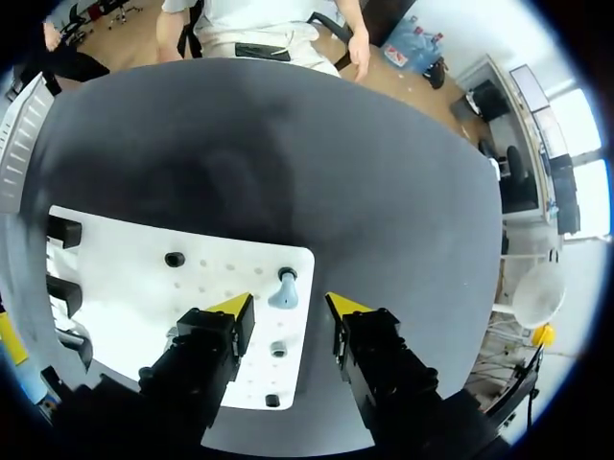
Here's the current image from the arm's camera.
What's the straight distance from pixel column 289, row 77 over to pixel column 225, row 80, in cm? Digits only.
6.3
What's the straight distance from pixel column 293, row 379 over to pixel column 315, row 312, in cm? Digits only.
6.6
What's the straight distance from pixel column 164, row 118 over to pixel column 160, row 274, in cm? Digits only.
13.7
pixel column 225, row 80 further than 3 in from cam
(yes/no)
Yes
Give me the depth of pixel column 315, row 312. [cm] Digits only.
15.2
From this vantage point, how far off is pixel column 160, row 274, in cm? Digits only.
12.4
